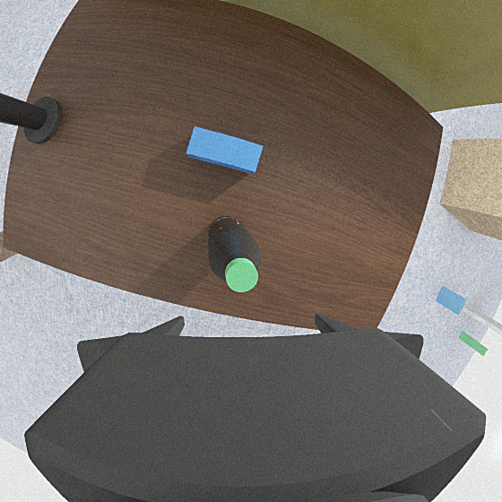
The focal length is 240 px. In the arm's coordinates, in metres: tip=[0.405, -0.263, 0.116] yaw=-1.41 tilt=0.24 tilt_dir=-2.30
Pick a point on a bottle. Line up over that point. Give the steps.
Bottle: pixel (232, 250)
Spot straight below the gripper: (229, 255)
Error right in the image ~ 0.004 m
Error up in the image ~ 0.003 m
Image right, in the arm's axes = (cos(yaw), sin(yaw)) = (cos(-1.41), sin(-1.41)) = (0.160, -0.987)
Image up, in the arm's axes = (-sin(yaw), cos(yaw)) = (0.987, 0.160)
Move = error right * image right + error up * image up = 0.004 * (0.160, -0.987) + 0.003 * (0.987, 0.160) = (0.004, -0.003) m
Goal = tip + move = (0.405, -0.263) + (0.004, -0.003) = (0.409, -0.266) m
Distance to move = sqrt(0.004**2 + (-0.003)**2) = 0.005 m
Lined up already (within 0.02 m)? 0.005 < 0.02, so yes
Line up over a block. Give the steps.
Block: pixel (224, 150)
Spot straight below the gripper: (229, 255)
Error right in the image ~ 0.004 m
Error up in the image ~ 0.121 m
Image right, in the arm's axes = (cos(yaw), sin(yaw)) = (cos(-1.41), sin(-1.41)) = (0.160, -0.987)
Image up, in the arm's axes = (-sin(yaw), cos(yaw)) = (0.987, 0.160)
Move = error right * image right + error up * image up = 0.004 * (0.160, -0.987) + 0.121 * (0.987, 0.160) = (0.120, 0.015) m
Goal = tip + move = (0.405, -0.263) + (0.120, 0.015) = (0.525, -0.248) m
Distance to move = sqrt(0.120**2 + 0.015**2) = 0.121 m
Lined up already (within 0.02 m)? 0.121 >= 0.02, so no
